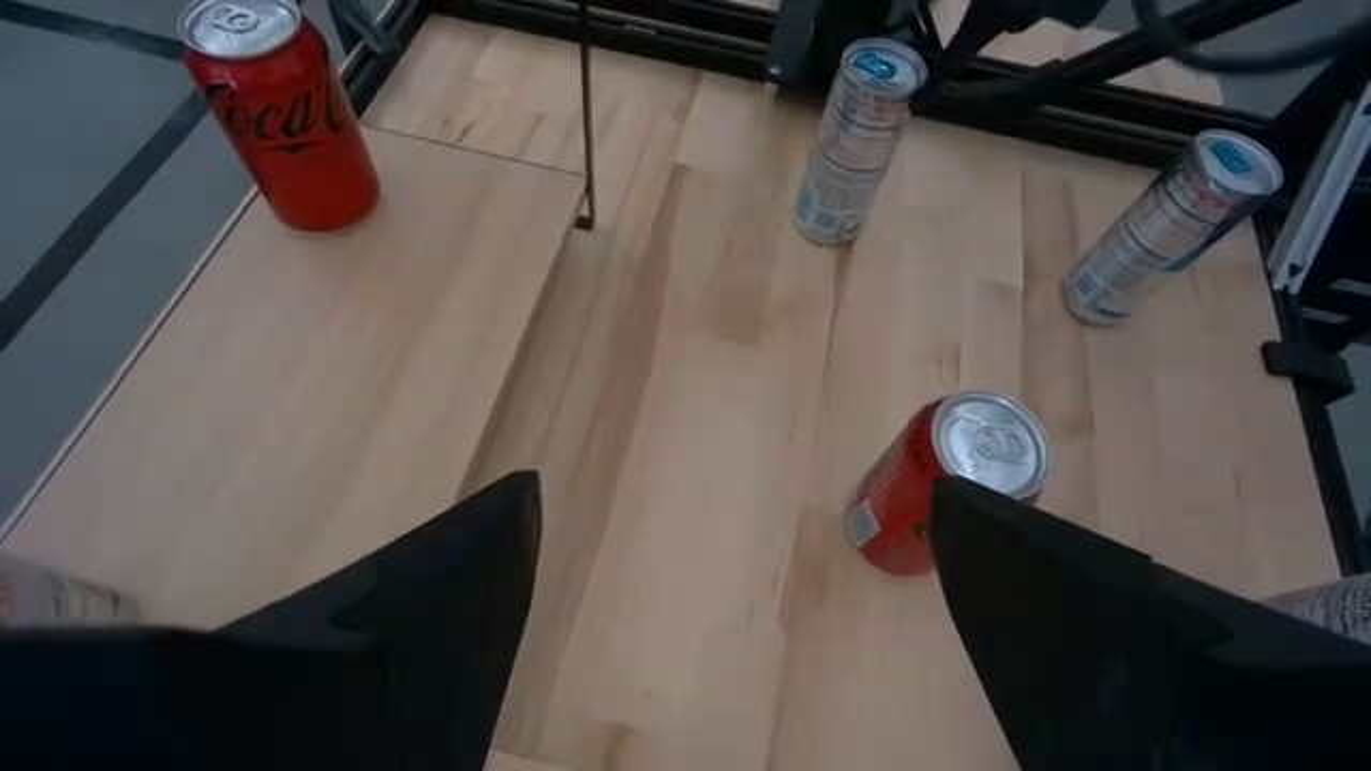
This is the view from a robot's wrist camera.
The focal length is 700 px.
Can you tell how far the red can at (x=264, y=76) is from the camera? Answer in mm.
Roughly 334 mm.

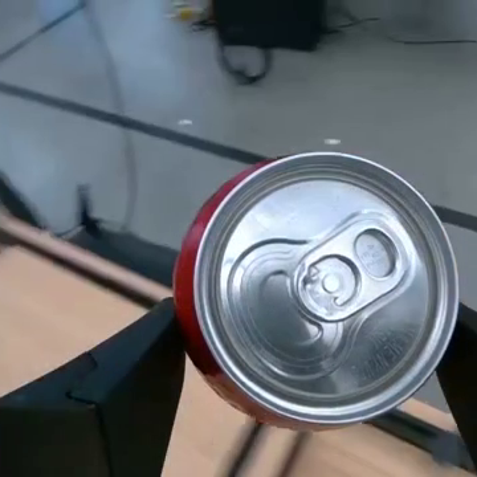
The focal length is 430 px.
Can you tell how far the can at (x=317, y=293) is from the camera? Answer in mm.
Roughly 89 mm.

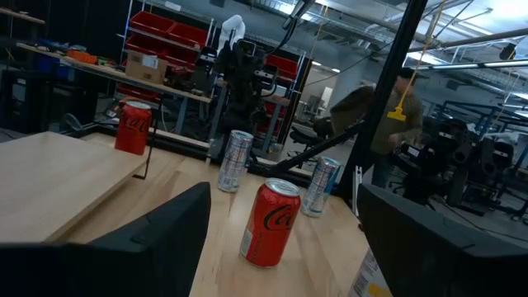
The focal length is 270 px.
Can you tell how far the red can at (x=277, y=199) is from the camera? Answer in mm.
Roughly 363 mm.

